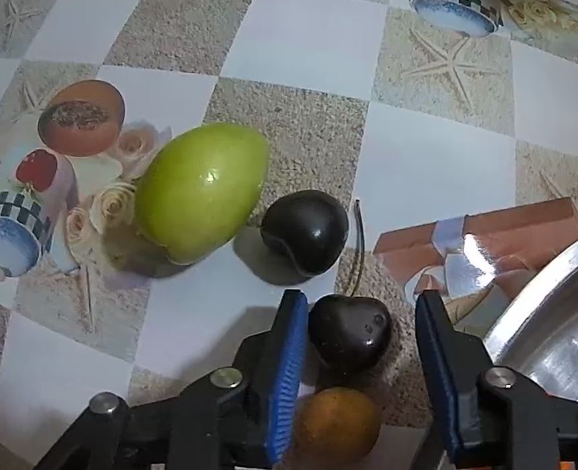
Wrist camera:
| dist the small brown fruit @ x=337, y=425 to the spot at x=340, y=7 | 18 centimetres |
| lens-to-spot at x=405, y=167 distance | 15 centimetres |
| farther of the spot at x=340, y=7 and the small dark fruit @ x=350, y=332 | The spot at x=340, y=7 |
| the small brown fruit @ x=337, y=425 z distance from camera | 11 centimetres |
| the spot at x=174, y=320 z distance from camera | 14 centimetres |
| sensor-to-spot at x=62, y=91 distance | 18 centimetres |
